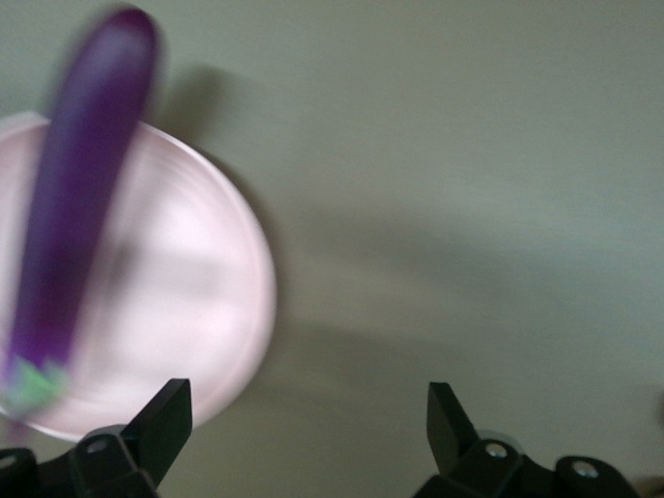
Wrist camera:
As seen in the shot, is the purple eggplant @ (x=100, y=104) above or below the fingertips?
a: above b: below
a

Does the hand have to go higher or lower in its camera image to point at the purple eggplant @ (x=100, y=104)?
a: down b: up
b

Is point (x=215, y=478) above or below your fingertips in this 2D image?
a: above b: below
b

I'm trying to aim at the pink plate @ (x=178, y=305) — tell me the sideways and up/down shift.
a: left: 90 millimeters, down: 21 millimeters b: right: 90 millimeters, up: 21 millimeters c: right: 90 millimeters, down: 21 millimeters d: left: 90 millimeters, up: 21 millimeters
d

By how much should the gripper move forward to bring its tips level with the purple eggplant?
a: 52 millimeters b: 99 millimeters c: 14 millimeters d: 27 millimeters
d

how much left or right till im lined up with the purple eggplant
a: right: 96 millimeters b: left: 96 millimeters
b

